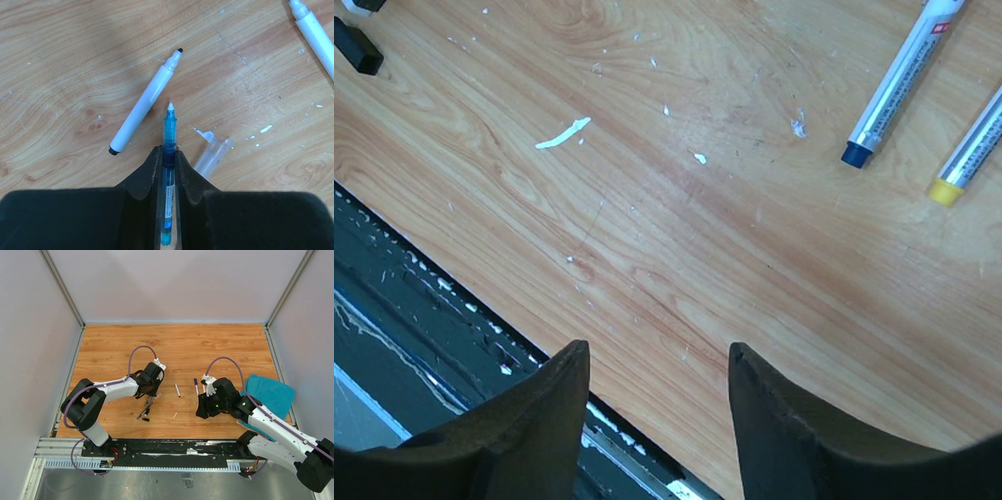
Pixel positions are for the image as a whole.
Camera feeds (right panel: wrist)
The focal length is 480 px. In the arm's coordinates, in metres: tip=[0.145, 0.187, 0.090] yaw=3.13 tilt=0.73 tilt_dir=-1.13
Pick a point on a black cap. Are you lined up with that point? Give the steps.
Black cap: at (355, 47)
Spot straight below the gripper: (711, 295)
Gap right in the picture ≈ -0.198 m
Gap up in the picture ≈ 0.124 m
Picture right, in the arm's axes = (cos(yaw), sin(yaw)) = (cos(3.13), sin(3.13)) = (-1.000, 0.012)
Picture up, in the arm's axes = (-sin(yaw), cos(yaw)) = (-0.012, -1.000)
Move = gap right · picture right + gap up · picture up = -0.198 · (-1.000, 0.012) + 0.124 · (-0.012, -1.000) = (0.197, -0.126) m
Target = tip + move = (0.145, 0.187) + (0.197, -0.126) = (0.342, 0.061) m
Distance to move = √(0.197² + (-0.126)²) = 0.234 m
Lined up (within 0.02 m)? 0.234 ≥ 0.02, so no
